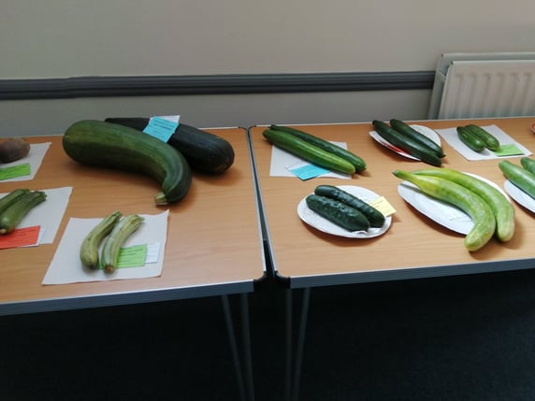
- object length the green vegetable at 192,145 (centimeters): 39
